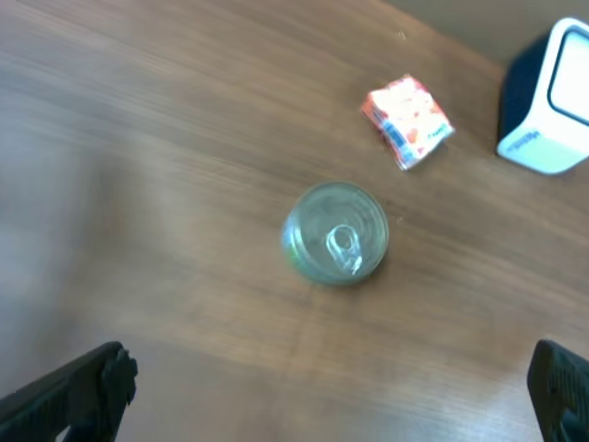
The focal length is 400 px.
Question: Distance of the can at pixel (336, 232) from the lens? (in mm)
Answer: about 294 mm

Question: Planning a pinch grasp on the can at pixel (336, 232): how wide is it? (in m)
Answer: about 0.075 m

